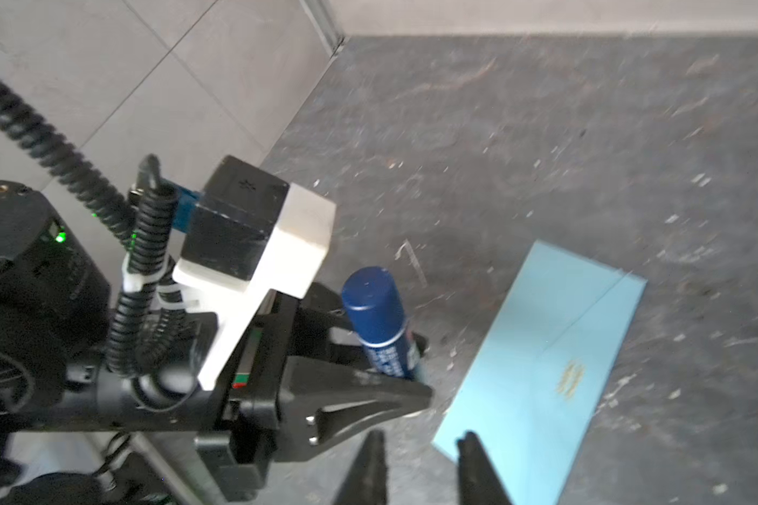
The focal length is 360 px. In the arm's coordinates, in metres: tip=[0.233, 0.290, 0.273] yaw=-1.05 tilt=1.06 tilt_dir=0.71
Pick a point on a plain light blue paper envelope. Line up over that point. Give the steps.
Plain light blue paper envelope: at (529, 393)
Going straight down, the gripper lands at: (522, 471)
Gap right in the picture ≈ 0.016 m
Gap up in the picture ≈ 0.058 m
Picture right, in the arm's axes = (cos(yaw), sin(yaw)) = (cos(-1.05), sin(-1.05)) = (0.498, -0.867)
Picture up, in the arm's axes = (-sin(yaw), cos(yaw)) = (0.867, 0.498)
Move = gap right * picture right + gap up * picture up = 0.016 * (0.498, -0.867) + 0.058 * (0.867, 0.498) = (0.058, 0.015) m
Target = tip + move = (0.233, 0.290) + (0.058, 0.015) = (0.291, 0.305) m
Length of the move = sqrt(0.058^2 + 0.015^2) = 0.060 m
Lined up to begin with (within 0.02 m)? 0.060 >= 0.02, so no
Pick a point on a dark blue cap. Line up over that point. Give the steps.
Dark blue cap: at (371, 298)
Going straight down, the gripper lands at: (522, 471)
Gap right in the picture ≈ -0.032 m
Gap up in the picture ≈ 0.056 m
Picture right, in the arm's axes = (cos(yaw), sin(yaw)) = (cos(-1.05), sin(-1.05)) = (0.498, -0.867)
Picture up, in the arm's axes = (-sin(yaw), cos(yaw)) = (0.867, 0.498)
Move = gap right * picture right + gap up * picture up = -0.032 * (0.498, -0.867) + 0.056 * (0.867, 0.498) = (0.033, 0.056) m
Target = tip + move = (0.233, 0.290) + (0.033, 0.056) = (0.266, 0.346) m
Length of the move = sqrt(0.033^2 + 0.056^2) = 0.065 m
Lined up to begin with (within 0.02 m)? 0.065 >= 0.02, so no
